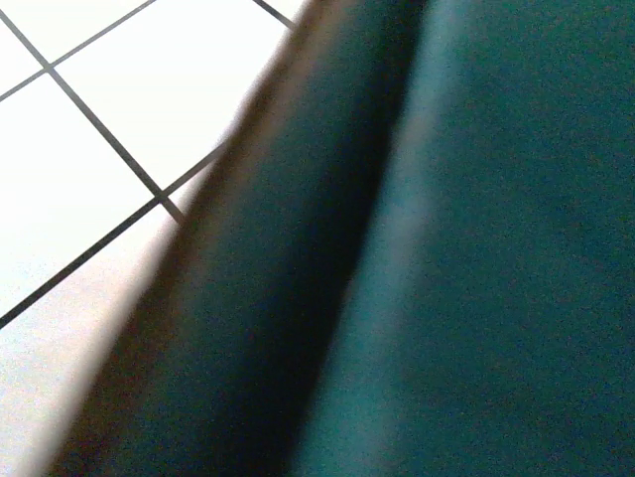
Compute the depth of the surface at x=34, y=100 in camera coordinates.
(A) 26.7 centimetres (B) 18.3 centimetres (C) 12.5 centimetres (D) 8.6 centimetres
B
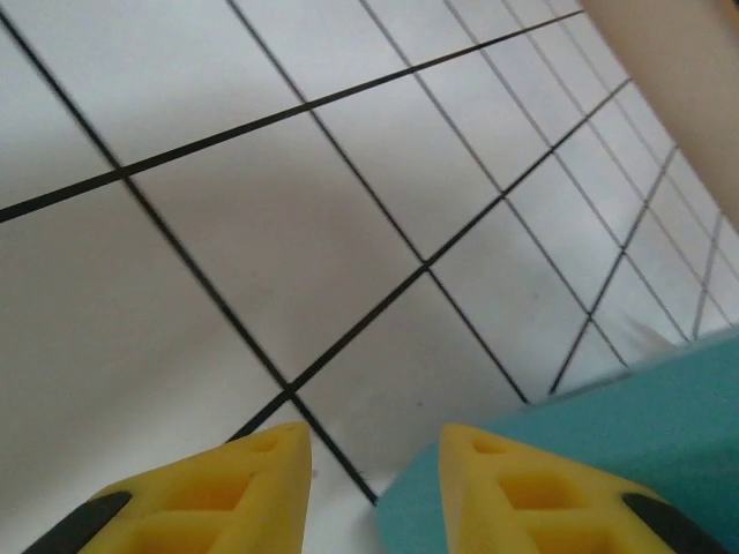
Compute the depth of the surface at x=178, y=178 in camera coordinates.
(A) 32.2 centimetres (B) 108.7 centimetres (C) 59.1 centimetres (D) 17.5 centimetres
D
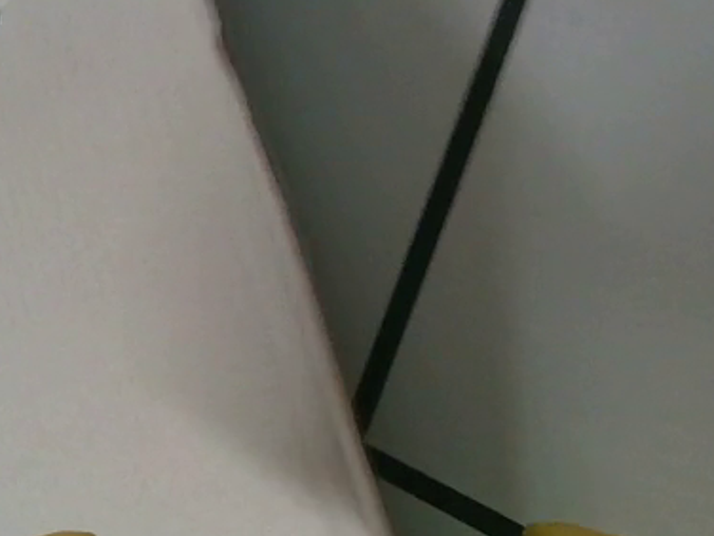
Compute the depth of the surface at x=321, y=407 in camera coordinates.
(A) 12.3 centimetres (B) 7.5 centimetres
A
